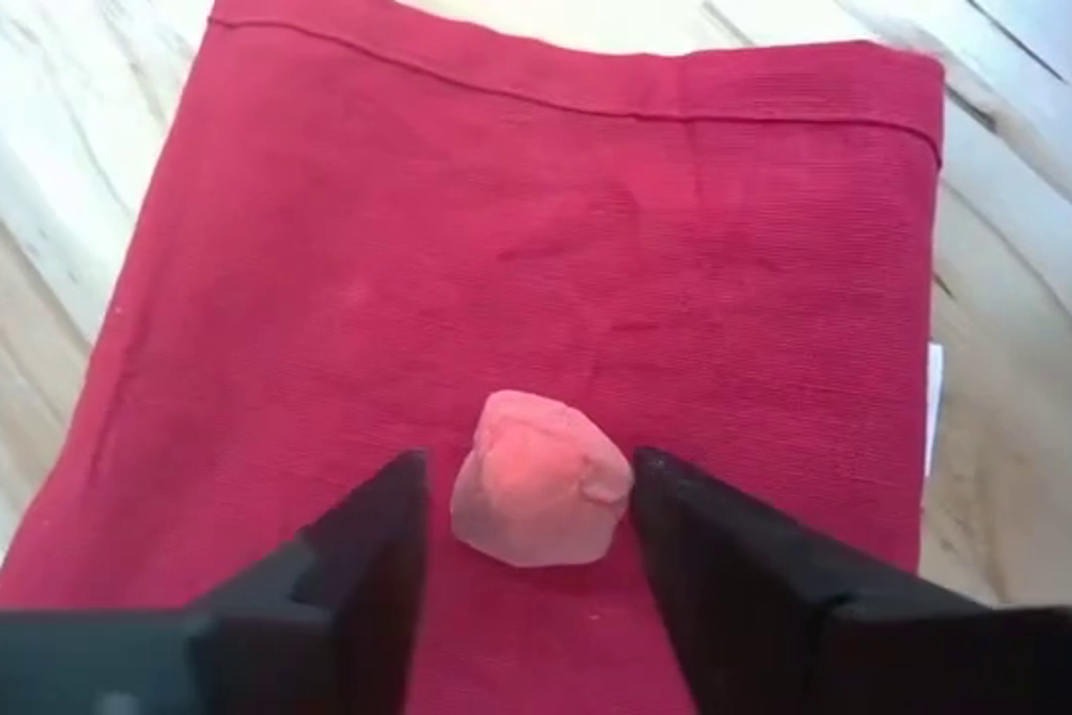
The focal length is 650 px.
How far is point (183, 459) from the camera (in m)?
0.115
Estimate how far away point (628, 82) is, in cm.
12.9
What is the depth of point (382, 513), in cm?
8.0
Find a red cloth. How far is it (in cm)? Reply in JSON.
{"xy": [489, 237], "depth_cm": 12.5}
